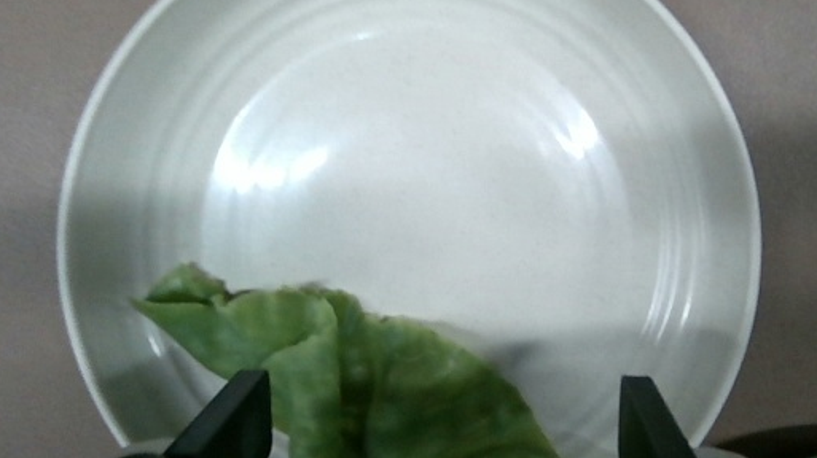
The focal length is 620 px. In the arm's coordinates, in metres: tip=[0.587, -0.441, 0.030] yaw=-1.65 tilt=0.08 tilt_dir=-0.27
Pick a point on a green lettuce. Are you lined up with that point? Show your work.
Green lettuce: at (418, 449)
Going straight down, the gripper lands at: (449, 381)
Offset right in the picture ≈ -0.010 m
Offset up in the picture ≈ -0.019 m
Picture right, in the arm's axes = (cos(yaw), sin(yaw)) = (cos(-1.65), sin(-1.65)) = (-0.079, -0.997)
Picture up, in the arm's axes = (-sin(yaw), cos(yaw)) = (0.997, -0.079)
Move = offset right × picture right + offset up × picture up = -0.010 × (-0.079, -0.997) + (-0.019) × (0.997, -0.079) = (-0.018, 0.011) m
Goal = tip + move = (0.587, -0.441) + (-0.018, 0.011) = (0.569, -0.430) m
Distance to move = √((-0.018)² + 0.011²) = 0.021 m
Lined up (within 0.02 m)? 0.021 ≥ 0.02, so no
